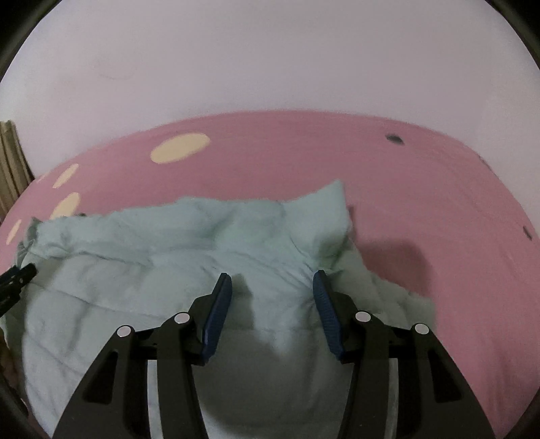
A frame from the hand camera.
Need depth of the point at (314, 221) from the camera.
14.2 cm
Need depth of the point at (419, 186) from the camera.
22.4 cm
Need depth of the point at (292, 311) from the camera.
12.3 cm
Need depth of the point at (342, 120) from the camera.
37.1 cm
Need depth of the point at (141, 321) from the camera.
11.7 cm
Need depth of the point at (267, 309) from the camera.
12.5 cm
